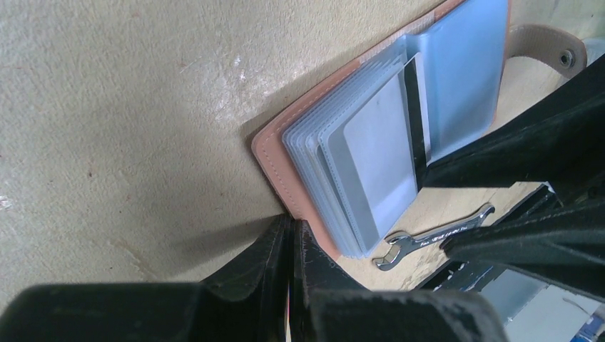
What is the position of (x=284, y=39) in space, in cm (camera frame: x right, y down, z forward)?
(-0.8, -4.7, 10.8)

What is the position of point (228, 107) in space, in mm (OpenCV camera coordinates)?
(-27, -23, 109)

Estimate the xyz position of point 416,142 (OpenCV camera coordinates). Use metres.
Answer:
(0.056, -0.015, 0.156)

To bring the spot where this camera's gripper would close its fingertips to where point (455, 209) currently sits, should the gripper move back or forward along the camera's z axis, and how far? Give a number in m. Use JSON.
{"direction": "forward", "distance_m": 0.120}

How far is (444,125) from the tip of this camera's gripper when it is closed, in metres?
0.10

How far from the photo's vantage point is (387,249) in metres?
0.23

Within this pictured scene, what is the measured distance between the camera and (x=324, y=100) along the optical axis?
0.12 metres

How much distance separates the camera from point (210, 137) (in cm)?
11.0

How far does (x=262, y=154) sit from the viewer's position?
12.1cm

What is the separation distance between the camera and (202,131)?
0.352ft

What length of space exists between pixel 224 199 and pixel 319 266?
0.189 feet

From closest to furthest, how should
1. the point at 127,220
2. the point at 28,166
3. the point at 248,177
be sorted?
the point at 28,166, the point at 127,220, the point at 248,177

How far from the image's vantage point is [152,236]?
0.12m

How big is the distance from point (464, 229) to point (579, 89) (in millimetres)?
181

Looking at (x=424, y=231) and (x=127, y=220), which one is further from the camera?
(x=424, y=231)

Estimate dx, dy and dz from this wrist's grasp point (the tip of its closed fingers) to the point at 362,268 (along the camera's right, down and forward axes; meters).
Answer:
(0.048, 0.045, 0.075)

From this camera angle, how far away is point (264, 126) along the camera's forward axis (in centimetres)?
12.0

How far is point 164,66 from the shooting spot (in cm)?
9.1

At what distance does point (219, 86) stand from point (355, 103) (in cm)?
5.0

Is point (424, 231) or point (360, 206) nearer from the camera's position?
point (360, 206)

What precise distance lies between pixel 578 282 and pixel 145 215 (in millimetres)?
185

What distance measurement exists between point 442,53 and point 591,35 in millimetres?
217

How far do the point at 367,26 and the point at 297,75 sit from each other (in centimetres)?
3.7

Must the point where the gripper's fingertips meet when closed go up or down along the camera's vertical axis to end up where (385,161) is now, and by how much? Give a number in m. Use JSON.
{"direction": "up", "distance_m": 0.030}

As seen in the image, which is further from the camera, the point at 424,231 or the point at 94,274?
the point at 424,231

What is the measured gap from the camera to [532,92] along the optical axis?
24.5 centimetres

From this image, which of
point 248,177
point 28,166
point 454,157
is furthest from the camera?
point 454,157
